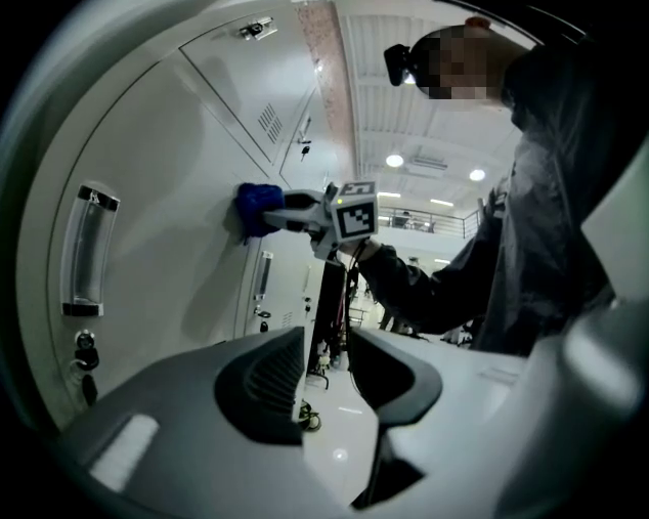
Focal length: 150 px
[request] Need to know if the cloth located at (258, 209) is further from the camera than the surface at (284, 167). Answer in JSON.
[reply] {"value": false}
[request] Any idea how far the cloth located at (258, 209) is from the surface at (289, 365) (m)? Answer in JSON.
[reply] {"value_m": 0.215}
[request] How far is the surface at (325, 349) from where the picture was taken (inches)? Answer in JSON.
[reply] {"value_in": 62.0}
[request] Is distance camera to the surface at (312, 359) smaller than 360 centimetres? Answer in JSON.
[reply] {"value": true}
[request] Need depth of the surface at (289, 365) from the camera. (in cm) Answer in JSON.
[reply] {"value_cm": 8.1}
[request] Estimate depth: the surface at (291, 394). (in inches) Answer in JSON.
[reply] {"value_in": 3.2}
